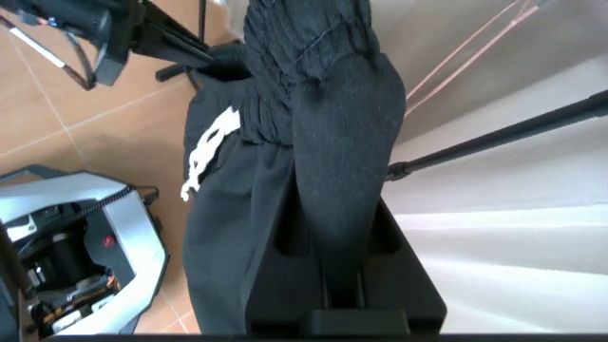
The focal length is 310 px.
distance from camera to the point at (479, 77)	61.1 cm
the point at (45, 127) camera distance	112.6 cm
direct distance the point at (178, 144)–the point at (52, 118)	45.4 cm
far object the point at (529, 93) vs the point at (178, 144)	The point at (178, 144)
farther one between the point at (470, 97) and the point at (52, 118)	The point at (52, 118)
